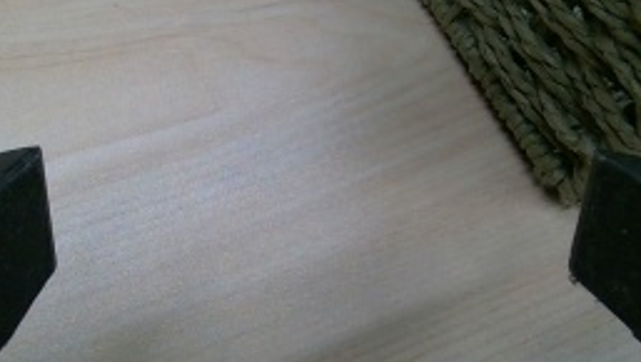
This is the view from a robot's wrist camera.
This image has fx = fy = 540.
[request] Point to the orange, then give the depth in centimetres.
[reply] Not in frame.
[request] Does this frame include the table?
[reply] Yes.
